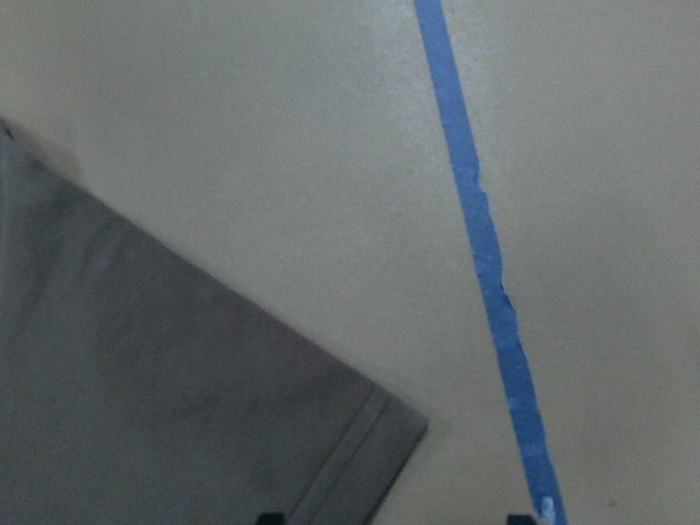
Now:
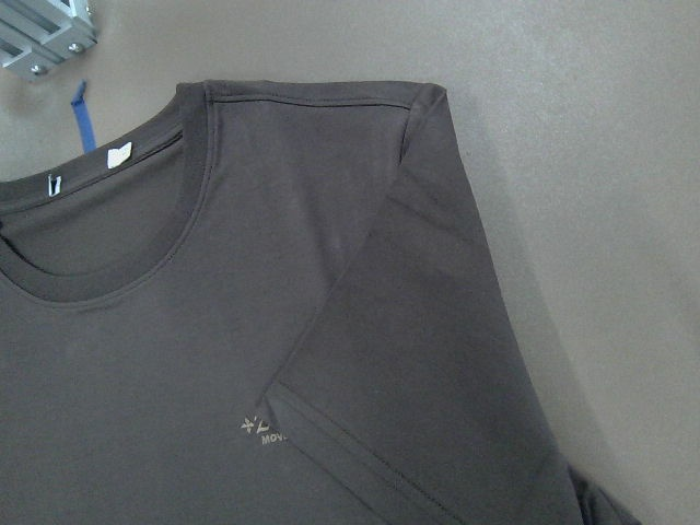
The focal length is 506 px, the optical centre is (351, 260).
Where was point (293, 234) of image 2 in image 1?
out of view
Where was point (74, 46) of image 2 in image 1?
out of view
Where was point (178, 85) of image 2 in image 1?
out of view
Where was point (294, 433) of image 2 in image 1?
out of view
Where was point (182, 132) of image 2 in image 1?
out of view
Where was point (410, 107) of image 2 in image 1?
out of view
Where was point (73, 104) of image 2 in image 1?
out of view
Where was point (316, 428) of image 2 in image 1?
out of view
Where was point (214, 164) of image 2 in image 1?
out of view
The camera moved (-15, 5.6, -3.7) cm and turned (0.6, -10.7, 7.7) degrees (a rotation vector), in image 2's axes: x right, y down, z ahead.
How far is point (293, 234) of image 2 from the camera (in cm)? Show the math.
Match in image 1: out of view, so can't triangulate
Depth ≈ 28.6 cm
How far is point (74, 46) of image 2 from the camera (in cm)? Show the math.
Match in image 1: out of view, so can't triangulate
Depth ≈ 33.5 cm
